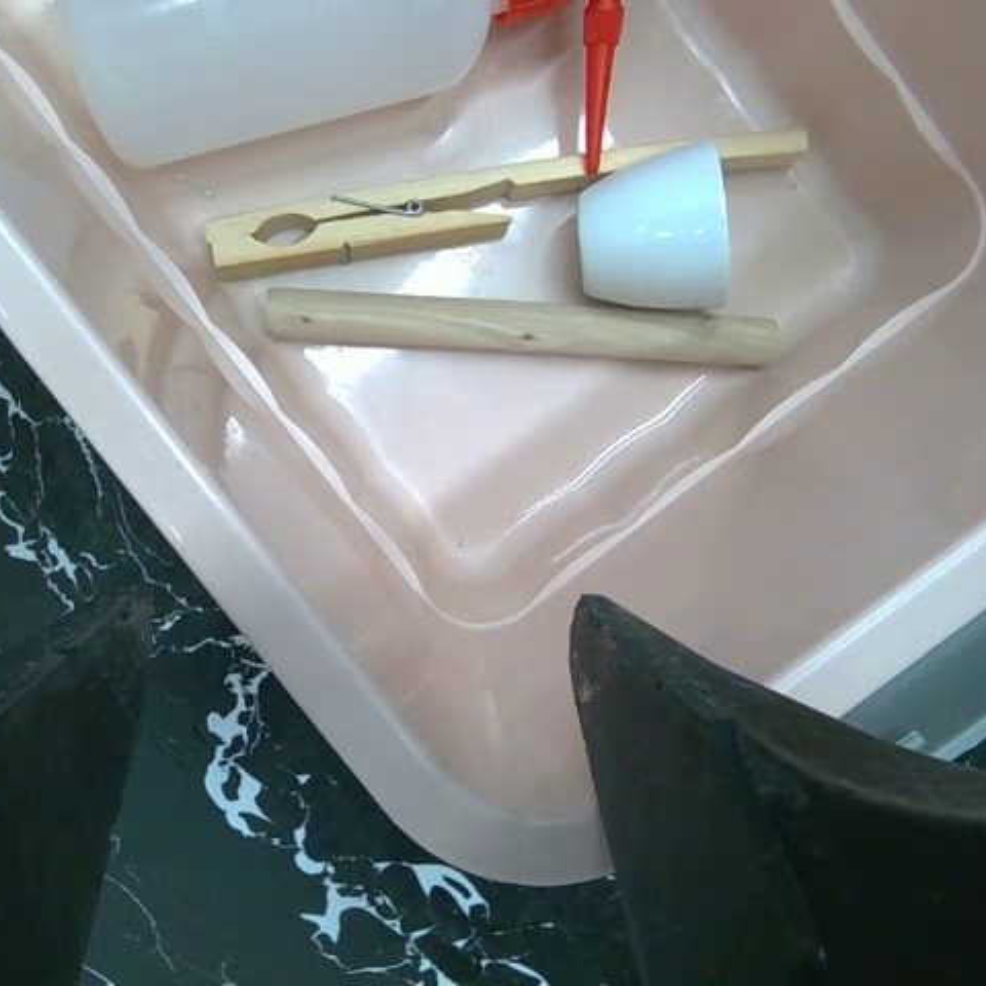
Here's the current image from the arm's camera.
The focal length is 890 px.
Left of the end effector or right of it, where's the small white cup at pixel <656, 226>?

I'm going with right.

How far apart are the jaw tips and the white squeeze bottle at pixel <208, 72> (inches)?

Roughly 6.7 in.

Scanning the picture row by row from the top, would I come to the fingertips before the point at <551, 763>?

Yes.

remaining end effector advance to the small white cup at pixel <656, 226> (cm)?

About 13.0 cm along the axis.

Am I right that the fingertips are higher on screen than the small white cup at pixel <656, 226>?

No.

